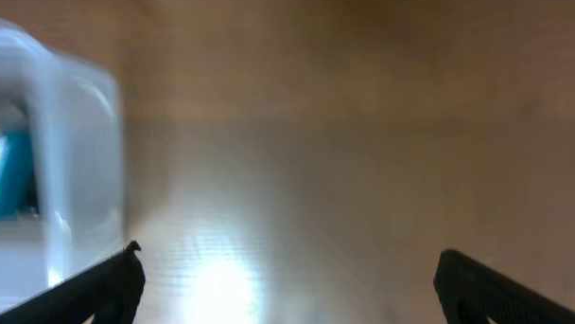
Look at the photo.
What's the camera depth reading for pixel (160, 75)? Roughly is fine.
around 27 centimetres
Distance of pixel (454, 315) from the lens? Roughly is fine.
around 9 centimetres
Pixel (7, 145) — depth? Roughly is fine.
around 25 centimetres
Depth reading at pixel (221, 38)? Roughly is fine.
around 27 centimetres
